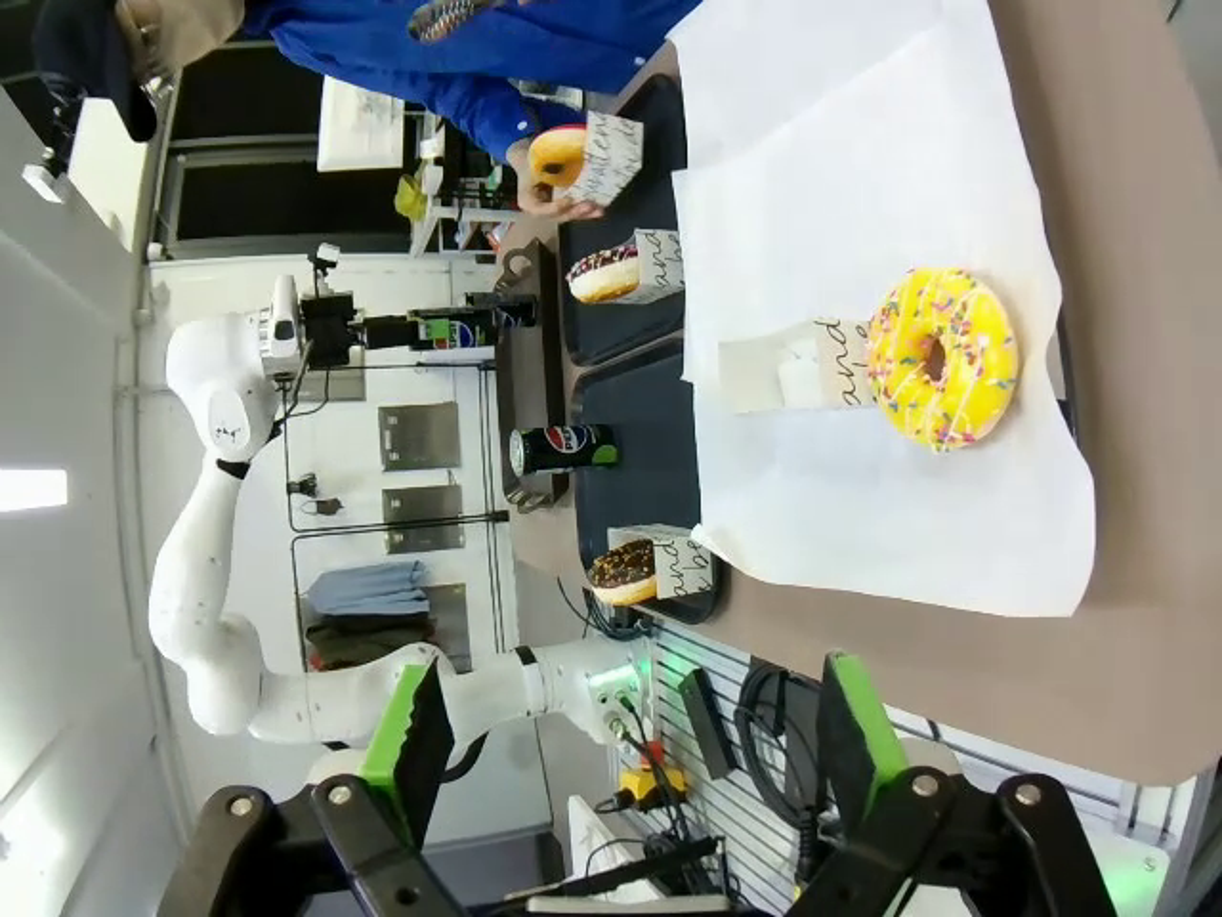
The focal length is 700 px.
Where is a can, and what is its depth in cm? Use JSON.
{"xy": [545, 449], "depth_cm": 76.1}
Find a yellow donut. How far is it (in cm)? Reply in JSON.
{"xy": [944, 319], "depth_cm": 29.5}
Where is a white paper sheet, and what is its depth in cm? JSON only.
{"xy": [892, 170], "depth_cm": 33.8}
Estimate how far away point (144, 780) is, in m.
2.48
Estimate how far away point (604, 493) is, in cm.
75.1
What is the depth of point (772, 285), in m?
0.44
